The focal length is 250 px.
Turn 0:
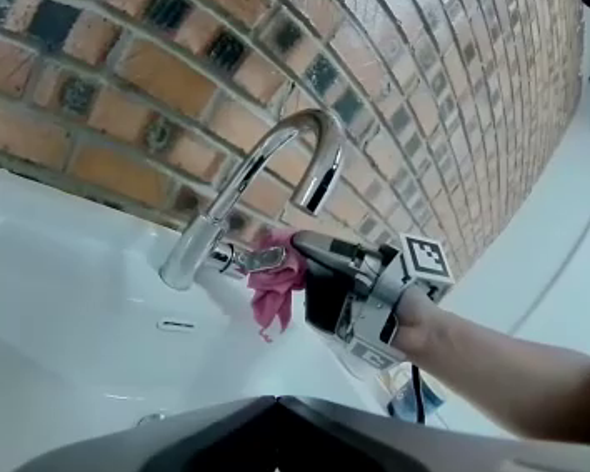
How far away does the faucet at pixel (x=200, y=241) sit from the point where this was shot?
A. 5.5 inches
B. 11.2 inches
B
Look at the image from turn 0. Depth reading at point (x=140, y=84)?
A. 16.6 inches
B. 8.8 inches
B
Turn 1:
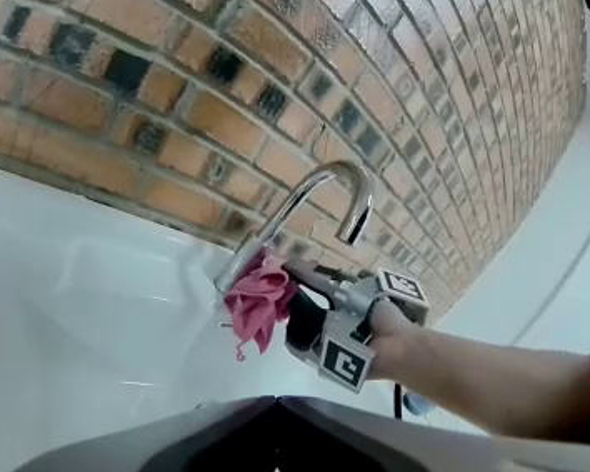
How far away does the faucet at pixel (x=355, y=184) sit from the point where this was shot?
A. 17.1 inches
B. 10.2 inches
B
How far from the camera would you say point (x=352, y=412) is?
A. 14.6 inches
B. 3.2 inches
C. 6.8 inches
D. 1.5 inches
B
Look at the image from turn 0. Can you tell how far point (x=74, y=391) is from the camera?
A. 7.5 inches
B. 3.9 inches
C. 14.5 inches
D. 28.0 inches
A
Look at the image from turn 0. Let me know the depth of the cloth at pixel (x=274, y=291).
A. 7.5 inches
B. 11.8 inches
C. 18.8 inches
B
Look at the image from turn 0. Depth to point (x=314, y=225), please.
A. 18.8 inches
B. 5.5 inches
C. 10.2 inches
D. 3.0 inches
A
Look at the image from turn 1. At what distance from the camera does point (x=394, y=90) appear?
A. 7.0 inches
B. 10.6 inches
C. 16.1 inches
C
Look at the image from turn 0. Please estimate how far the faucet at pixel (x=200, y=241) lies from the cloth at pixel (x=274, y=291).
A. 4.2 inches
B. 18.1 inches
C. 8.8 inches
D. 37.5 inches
A
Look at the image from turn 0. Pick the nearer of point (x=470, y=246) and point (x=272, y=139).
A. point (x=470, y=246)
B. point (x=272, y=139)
B
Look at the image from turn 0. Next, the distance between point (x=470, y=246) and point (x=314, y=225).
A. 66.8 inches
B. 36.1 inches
B
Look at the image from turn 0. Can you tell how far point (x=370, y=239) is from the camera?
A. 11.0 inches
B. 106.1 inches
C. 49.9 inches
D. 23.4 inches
D
